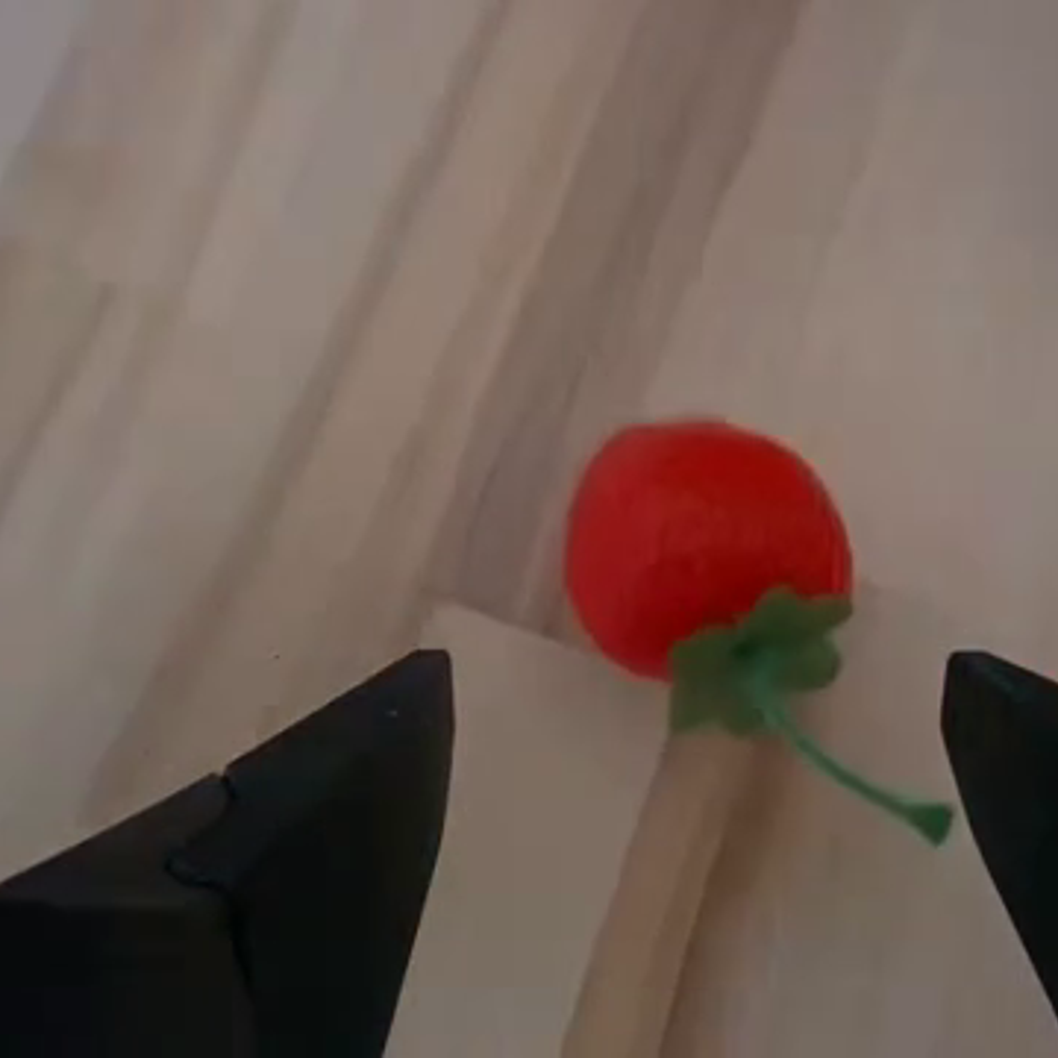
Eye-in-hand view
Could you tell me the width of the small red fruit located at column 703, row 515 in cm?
Just about 3.7cm.
